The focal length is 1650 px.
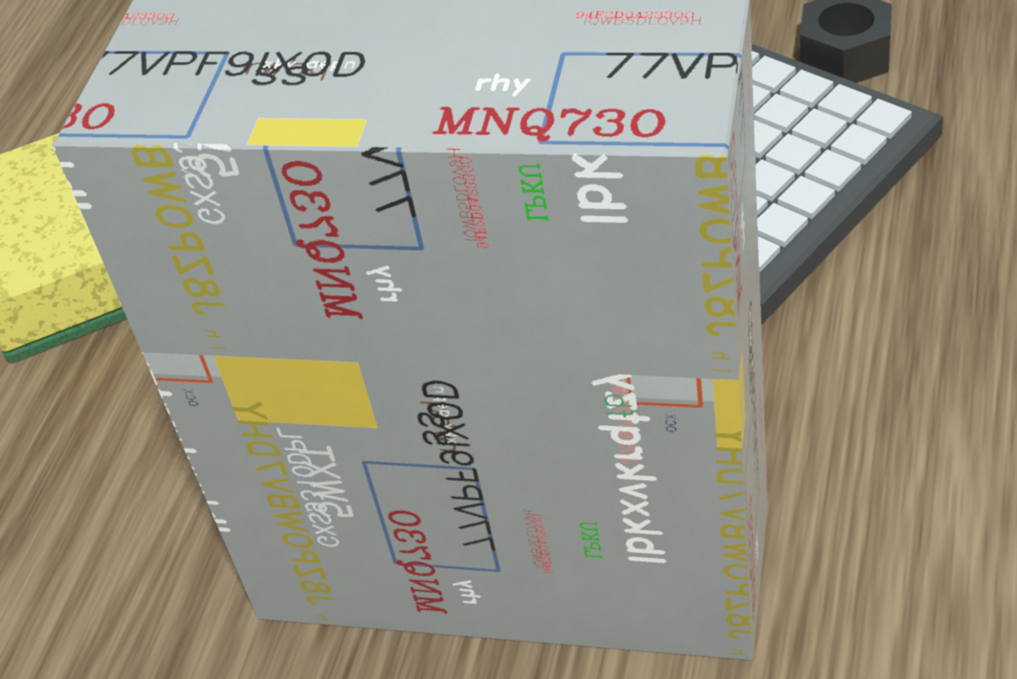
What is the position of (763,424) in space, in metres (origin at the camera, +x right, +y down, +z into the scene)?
(0.083, 0.027, 0.535)

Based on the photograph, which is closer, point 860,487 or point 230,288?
point 230,288

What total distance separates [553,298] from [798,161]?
274 mm

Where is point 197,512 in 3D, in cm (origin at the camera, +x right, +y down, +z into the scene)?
(-11.5, 6.4, 60.8)

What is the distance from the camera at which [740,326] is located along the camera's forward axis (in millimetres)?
435

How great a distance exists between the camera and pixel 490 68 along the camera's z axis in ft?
1.35

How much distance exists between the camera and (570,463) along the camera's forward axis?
1.556 ft

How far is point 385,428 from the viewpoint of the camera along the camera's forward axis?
478mm

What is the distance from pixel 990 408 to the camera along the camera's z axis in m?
0.59

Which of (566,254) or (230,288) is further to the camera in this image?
(230,288)

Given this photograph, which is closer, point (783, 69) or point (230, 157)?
point (230, 157)

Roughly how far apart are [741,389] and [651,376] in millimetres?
26

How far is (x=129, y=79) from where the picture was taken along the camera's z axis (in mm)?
431

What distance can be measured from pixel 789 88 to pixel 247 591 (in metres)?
0.32

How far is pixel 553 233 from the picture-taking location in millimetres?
407

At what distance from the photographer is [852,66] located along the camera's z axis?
0.72m

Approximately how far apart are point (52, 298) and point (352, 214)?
28.5 cm

